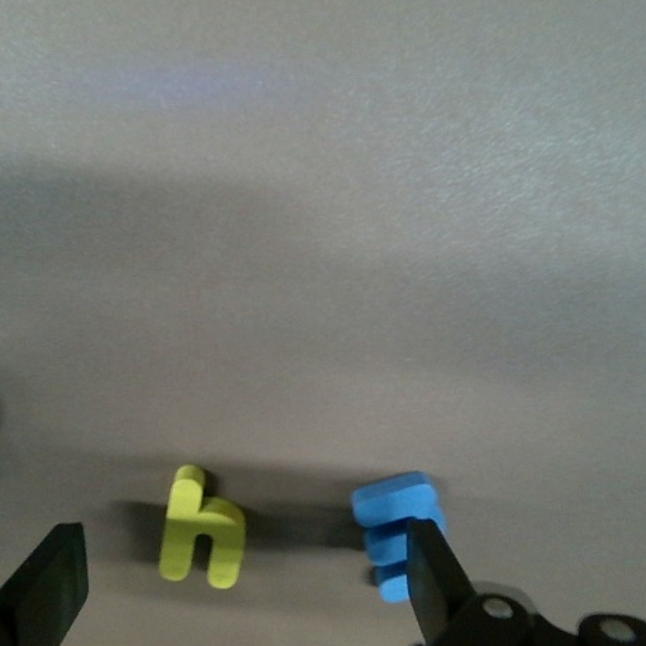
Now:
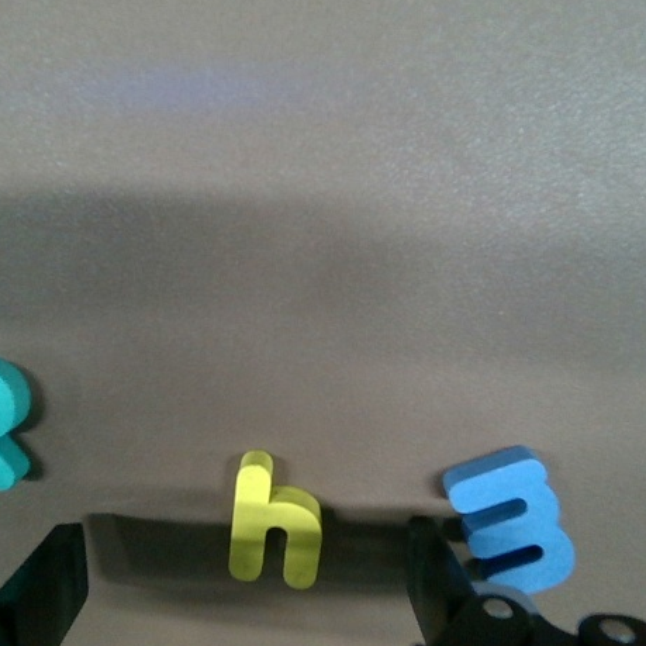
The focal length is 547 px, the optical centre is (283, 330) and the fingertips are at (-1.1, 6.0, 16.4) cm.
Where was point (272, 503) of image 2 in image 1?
[202, 513]
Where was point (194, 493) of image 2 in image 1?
[129, 500]
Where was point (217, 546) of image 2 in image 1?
[147, 548]
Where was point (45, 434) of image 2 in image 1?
out of view
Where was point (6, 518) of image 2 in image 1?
out of view
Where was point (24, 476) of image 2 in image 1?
out of view
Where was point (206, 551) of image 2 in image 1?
[136, 550]
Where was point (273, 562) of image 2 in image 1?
[198, 563]
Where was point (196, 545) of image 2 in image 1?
[127, 545]
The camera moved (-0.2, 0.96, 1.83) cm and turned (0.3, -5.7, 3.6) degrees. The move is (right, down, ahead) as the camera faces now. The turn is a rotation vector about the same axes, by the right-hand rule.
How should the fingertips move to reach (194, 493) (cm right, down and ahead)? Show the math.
Match in image 1: (129, 500)
Lens distortion: small
With the camera's turn undone = (129, 500) rotated by (-0.3, 5.7, -3.6) degrees = (197, 507)
Parallax in y = 507 - 493 = 14 px
Pixels from centre = 507 - 330 = 177 px
Depth = (focal length * move down - pixels from centre * move ahead) / parallax = (547 * 0.96 - 177 * 1.83) / 14 = (525.12 - 323.91) / 14 = 201.21 / 14 = 14.4 cm
Right of the camera = (x - centre x) * depth / focal length = (194 - 283) * 14.4 / 547 = -2.3 cm
Down from the camera = (y - centre y) * depth / focal length = (493 - 330) * 14.4 / 547 = 4.3 cm
Offset = (right, down, depth) - fingertips = (-2.3, 4.3, 14.4) - (-1.1, 6.0, 16.4) = (-1.2, -1.7, -2.0) cm
Is that point where the fingertips would close? no
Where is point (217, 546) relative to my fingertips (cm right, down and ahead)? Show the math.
Match in image 1: (147, 548)
Lens distortion: small
With the camera's turn undone = (147, 548) rotated by (-0.3, 5.7, -3.6) degrees = (217, 554)
Parallax in y = 554 - 546 = 8 px, too small to triangulate
Estimated depth ≈ 15.0 cm
Right of the camera = (x - centre x) * depth / focal length = (217 - 283) * 15.0 / 547 = -1.8 cm
Down from the camera = (y - centre y) * depth / focal length = (546 - 330) * 15.0 / 547 = 5.9 cm
Offset = (right, down, depth) - fingertips = (-1.8, 5.9, 15.0) - (-1.1, 6.0, 16.4) = (-0.7, -0.1, -1.4) cm
Is that point where the fingertips would close? yes
